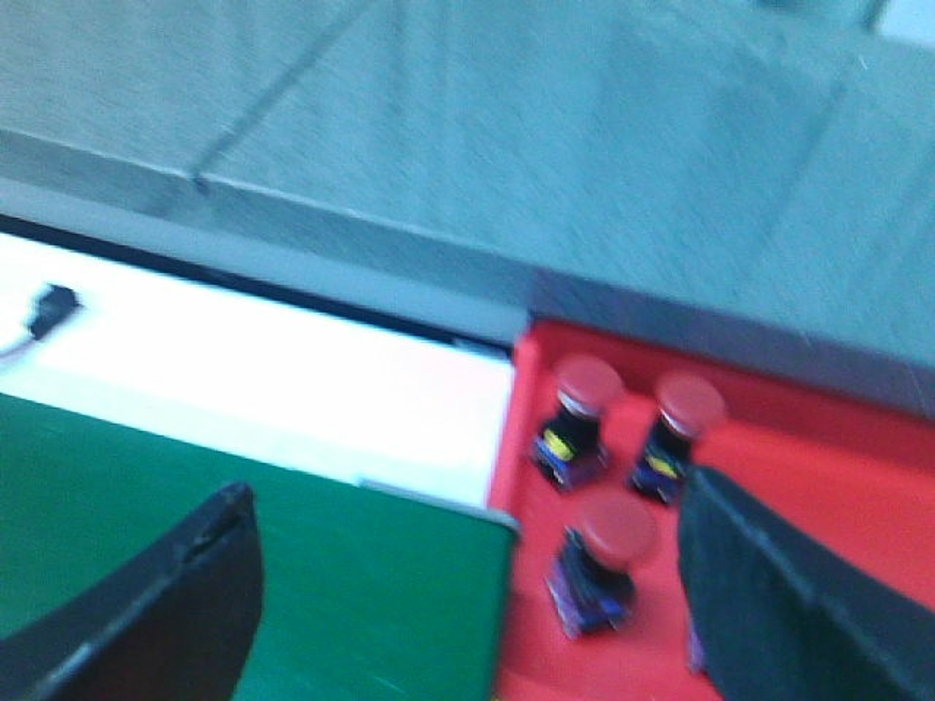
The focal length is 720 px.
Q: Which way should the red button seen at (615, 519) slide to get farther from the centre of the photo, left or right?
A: Right
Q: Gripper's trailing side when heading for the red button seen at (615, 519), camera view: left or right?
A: Left
